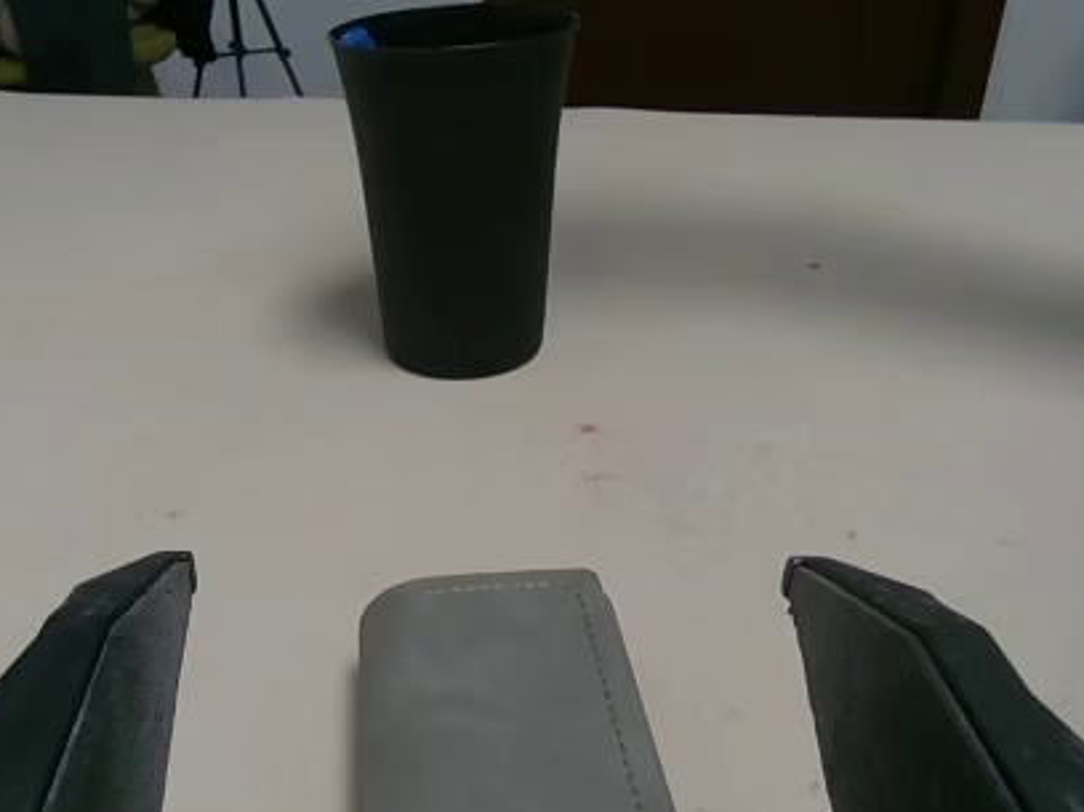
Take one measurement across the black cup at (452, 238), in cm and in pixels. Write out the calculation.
Actual size: about 13.5 cm
Edges: (452, 6), (452, 379)
Size in the image = 379 - 6 = 373 px
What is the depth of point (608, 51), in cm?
212.3
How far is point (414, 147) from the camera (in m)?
0.331
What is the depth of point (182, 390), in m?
0.392
